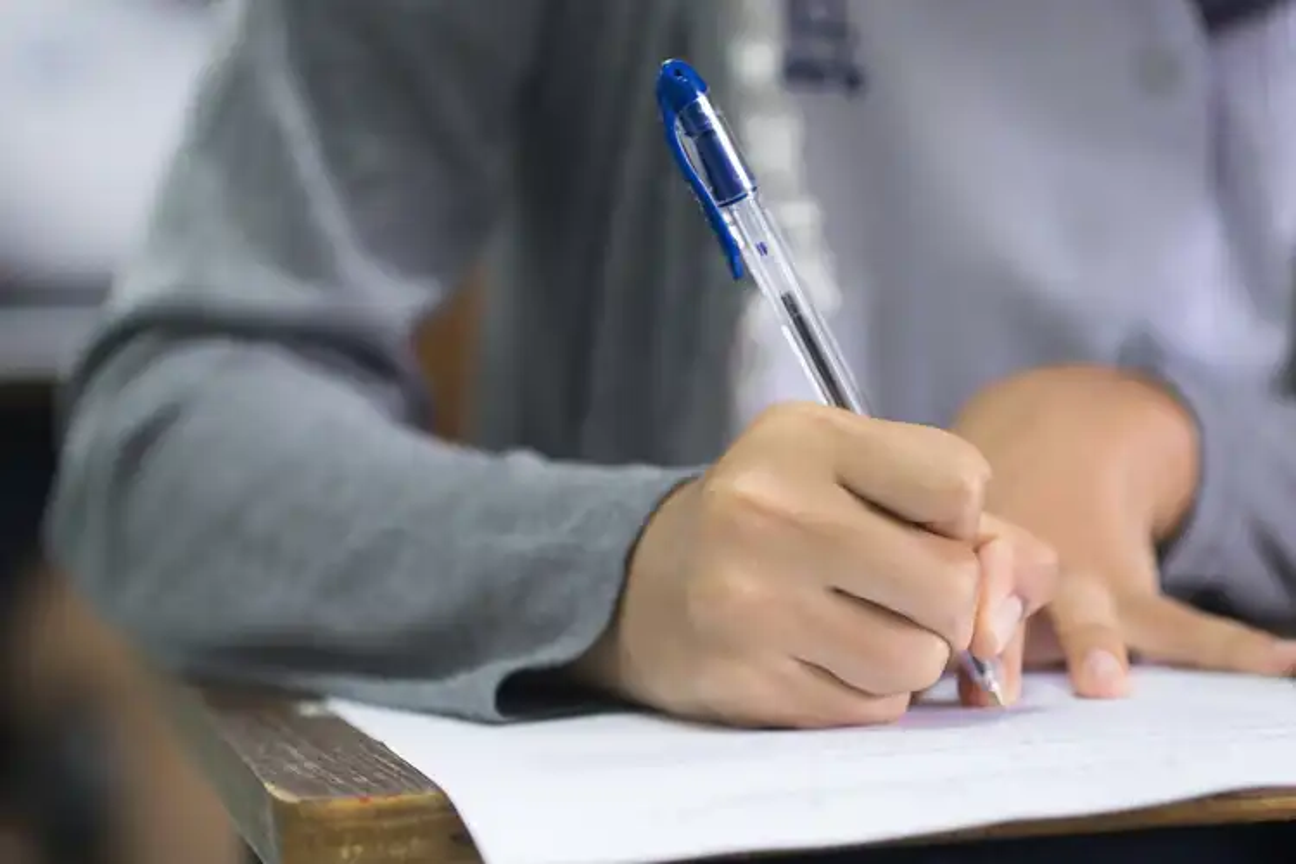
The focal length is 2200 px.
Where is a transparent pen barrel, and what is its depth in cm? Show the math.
Position in the image: (794, 306)
Endpoints: (738, 203), (857, 413)
Size in pixels = √((857 - 738)² + (413 - 203)²) = 241 px
Actual size ≈ 4.6 cm
Distance = focal length · actual size / size in pixels = 2200 · 4.6 / 241 = 42.0 cm
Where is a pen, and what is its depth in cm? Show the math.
Position in the image: (761, 253)
Endpoints: (662, 66), (999, 704)
Size in pixels = √((999 - 662)² + (704 - 66)²) = 722 px
Actual size ≈ 13.8 cm
Distance = focal length · actual size / size in pixels = 2200 · 13.8 / 722 = 42.0 cm
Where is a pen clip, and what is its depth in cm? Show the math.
Position in the image: (671, 108)
Endpoints: (666, 61), (733, 277)
Size in pixels = √((733 - 666)² + (277 - 61)²) = 226 px
Actual size ≈ 4.2 cm
Distance = focal length · actual size / size in pixels = 2200 · 4.2 / 226 = 40.9 cm
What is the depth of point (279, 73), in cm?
58.7
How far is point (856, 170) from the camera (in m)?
0.62
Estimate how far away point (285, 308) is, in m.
0.55
